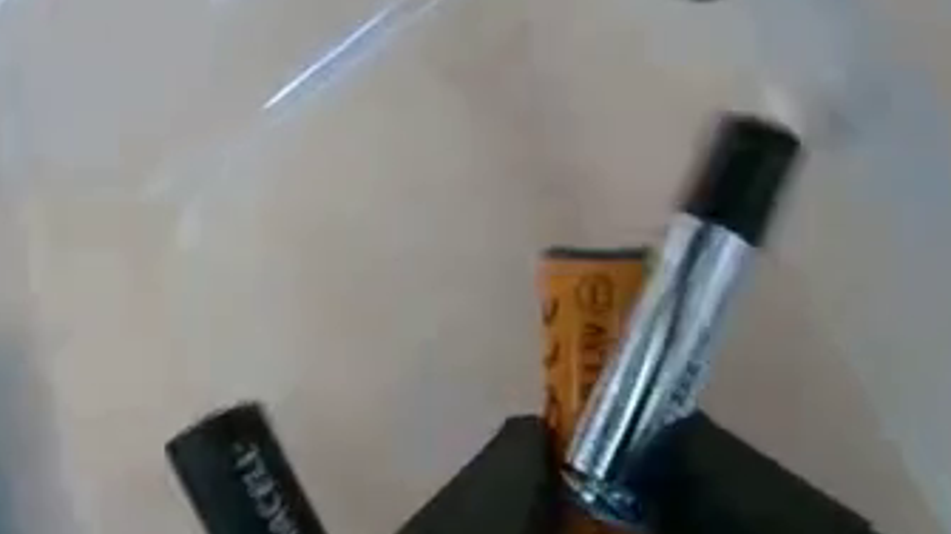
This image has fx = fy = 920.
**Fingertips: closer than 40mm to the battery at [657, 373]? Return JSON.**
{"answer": true}

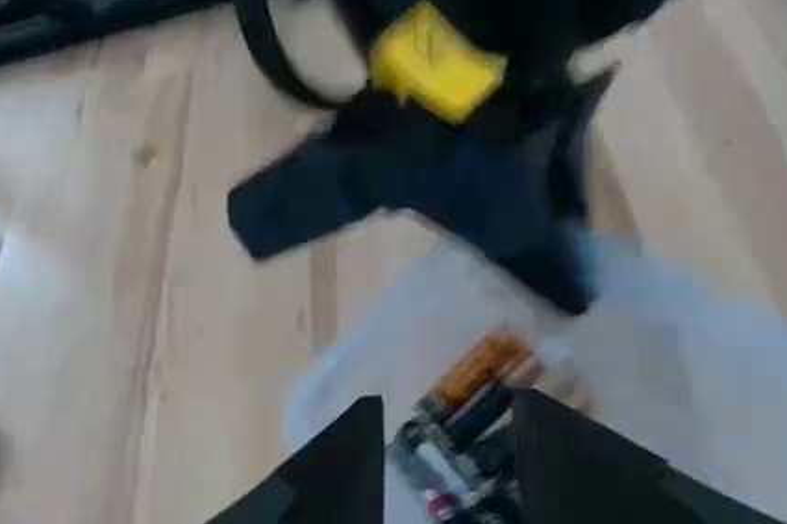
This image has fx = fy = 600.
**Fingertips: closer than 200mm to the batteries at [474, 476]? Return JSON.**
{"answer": true}

